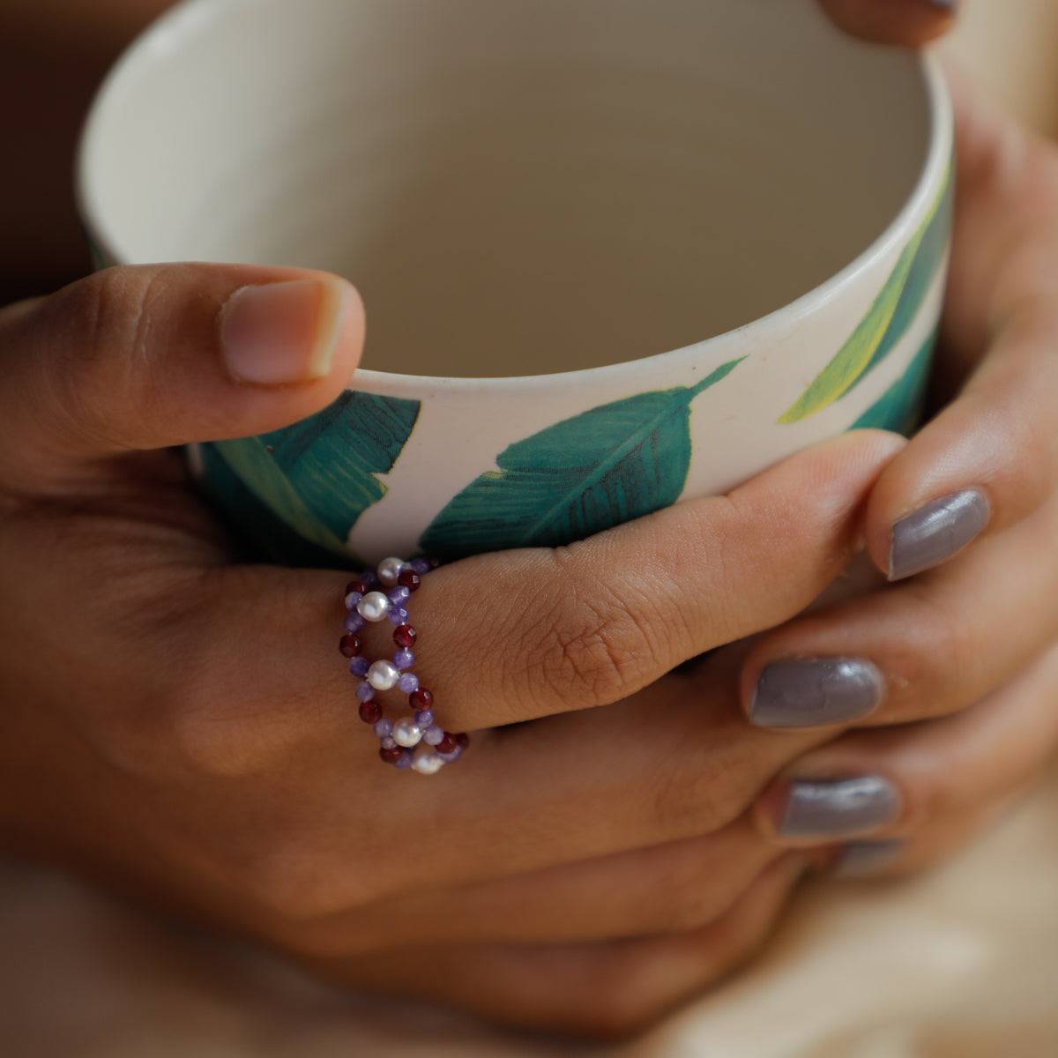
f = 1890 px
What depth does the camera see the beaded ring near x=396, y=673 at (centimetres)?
18.1 cm
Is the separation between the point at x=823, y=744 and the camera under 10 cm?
no
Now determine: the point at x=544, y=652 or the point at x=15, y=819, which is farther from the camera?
the point at x=15, y=819
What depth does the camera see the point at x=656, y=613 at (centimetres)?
18.0 cm
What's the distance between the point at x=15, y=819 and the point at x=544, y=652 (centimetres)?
8.7 cm
